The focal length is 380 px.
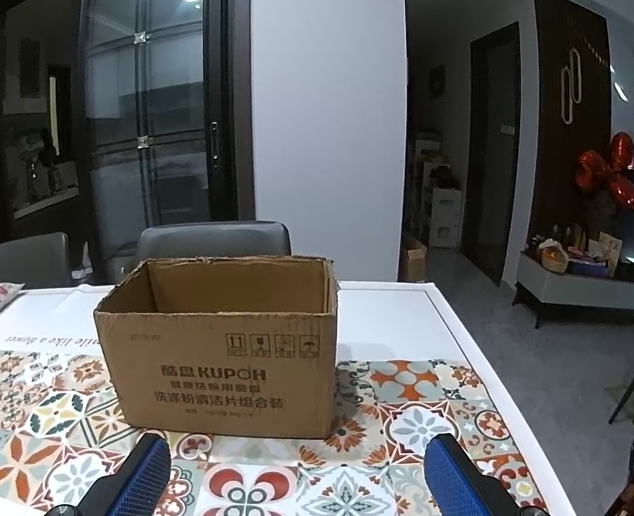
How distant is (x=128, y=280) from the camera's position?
39.7cm

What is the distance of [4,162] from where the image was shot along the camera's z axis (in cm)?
157.6

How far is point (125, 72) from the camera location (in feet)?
4.614

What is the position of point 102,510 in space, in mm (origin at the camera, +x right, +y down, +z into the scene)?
(-48, 54, 60)

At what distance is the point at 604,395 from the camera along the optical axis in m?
1.438

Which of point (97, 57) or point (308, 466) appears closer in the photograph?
point (308, 466)

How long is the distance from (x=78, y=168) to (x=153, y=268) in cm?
148.4

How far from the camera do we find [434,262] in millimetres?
3253

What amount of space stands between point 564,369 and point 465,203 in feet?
6.814

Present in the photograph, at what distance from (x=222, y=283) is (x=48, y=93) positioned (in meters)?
3.694

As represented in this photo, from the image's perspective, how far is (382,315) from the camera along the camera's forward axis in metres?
0.648

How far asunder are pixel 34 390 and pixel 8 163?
2727 mm

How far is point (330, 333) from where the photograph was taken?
0.318m

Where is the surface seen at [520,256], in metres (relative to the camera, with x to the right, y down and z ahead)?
(1.390, -0.067, 2.338)

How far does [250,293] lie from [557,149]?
248.7 centimetres

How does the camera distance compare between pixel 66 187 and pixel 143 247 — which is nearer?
pixel 143 247

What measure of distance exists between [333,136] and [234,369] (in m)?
1.253

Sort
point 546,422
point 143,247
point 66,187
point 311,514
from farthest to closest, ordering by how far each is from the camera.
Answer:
point 66,187 → point 546,422 → point 143,247 → point 311,514

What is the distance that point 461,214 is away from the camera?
11.646ft

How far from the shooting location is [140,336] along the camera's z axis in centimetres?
31.8

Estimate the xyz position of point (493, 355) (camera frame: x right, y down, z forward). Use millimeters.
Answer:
(947, 478, 1813)

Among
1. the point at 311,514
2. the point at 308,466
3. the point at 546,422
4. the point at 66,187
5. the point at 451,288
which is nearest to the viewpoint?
the point at 311,514

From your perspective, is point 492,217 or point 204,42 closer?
point 204,42
